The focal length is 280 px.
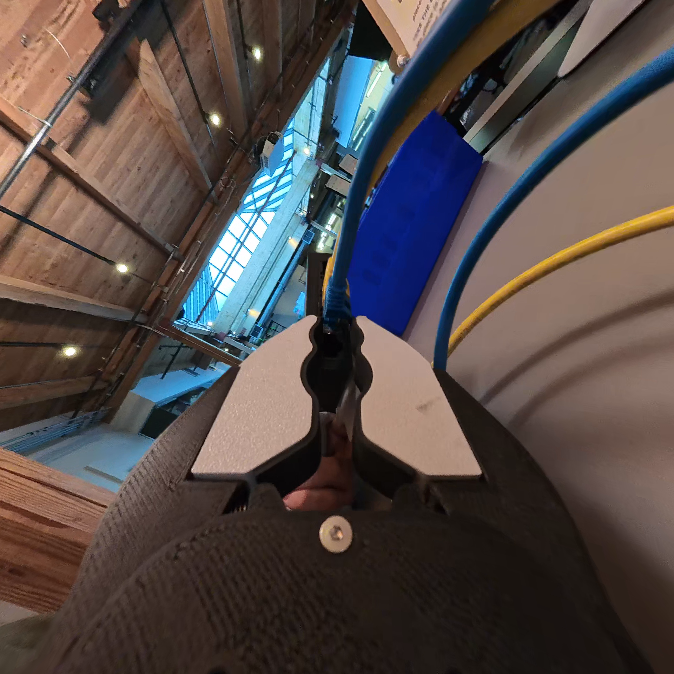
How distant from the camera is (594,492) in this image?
0.09 metres

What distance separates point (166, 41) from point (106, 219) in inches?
80.74

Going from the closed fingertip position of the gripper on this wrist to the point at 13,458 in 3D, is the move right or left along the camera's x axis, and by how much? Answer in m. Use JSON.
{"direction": "left", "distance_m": 0.809}

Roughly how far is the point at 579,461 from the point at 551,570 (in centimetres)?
7.1

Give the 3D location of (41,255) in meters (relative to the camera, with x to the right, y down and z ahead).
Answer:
(-3.055, -0.840, 2.924)

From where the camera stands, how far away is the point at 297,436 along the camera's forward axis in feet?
0.23

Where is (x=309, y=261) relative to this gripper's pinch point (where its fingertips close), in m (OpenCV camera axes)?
(-0.017, -0.038, 0.029)

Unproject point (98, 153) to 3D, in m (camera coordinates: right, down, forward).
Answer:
(-2.503, -1.928, 2.972)

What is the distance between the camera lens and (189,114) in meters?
3.89

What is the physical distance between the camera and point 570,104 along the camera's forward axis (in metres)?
0.23

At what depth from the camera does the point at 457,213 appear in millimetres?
355

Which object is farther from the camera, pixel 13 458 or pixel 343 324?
pixel 13 458

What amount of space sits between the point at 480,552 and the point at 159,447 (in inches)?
2.81

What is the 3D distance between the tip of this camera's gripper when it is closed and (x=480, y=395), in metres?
0.09

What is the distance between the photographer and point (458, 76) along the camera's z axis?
6.3 centimetres

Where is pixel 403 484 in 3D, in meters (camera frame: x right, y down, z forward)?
(0.016, 0.035, 0.066)

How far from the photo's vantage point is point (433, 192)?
0.34m

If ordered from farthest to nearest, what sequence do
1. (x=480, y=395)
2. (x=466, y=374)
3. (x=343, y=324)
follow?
(x=466, y=374), (x=480, y=395), (x=343, y=324)

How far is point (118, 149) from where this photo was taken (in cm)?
315.7

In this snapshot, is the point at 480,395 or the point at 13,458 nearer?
the point at 480,395

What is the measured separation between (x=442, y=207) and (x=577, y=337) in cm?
27.2

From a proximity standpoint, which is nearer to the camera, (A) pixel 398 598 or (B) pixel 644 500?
(A) pixel 398 598

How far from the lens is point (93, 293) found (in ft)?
12.67

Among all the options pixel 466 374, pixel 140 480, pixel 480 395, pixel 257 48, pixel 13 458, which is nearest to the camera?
pixel 140 480

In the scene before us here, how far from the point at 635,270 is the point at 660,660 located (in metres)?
0.12

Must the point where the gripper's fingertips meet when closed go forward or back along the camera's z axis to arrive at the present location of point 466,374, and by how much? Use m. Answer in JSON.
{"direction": "forward", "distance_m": 0.039}

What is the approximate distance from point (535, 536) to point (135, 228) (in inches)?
202.98
